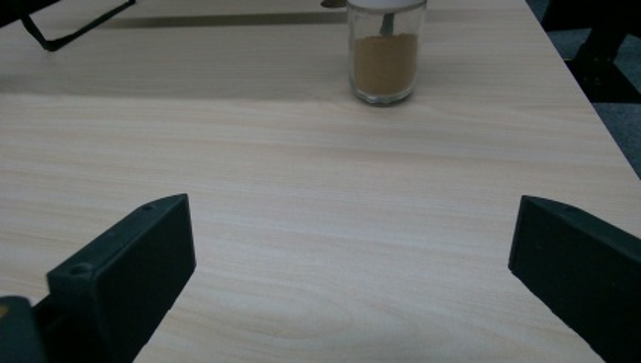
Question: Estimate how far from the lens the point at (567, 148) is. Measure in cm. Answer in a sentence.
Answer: The estimated depth of the point at (567, 148) from the camera is 22 cm.

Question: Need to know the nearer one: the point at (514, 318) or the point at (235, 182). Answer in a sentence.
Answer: Measured from the camera, the closer of the point at (514, 318) and the point at (235, 182) is the point at (514, 318).

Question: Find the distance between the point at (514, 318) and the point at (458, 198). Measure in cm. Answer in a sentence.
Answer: The point at (514, 318) and the point at (458, 198) are 7 cm apart.

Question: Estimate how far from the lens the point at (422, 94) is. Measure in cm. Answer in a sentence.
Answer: From the lens, the point at (422, 94) is about 28 cm away.

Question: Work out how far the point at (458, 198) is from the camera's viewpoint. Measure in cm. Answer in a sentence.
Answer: The photo places the point at (458, 198) at a depth of 19 cm.

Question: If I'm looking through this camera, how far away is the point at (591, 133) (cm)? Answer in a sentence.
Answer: Seen from the camera, the point at (591, 133) lies at a depth of 22 cm.

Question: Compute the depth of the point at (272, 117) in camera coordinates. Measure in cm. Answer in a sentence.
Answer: Looking through the camera, the point at (272, 117) is about 27 cm away.

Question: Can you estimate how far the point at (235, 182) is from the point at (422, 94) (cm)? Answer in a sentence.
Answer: The Euclidean distance from the point at (422, 94) to the point at (235, 182) measures 17 cm.

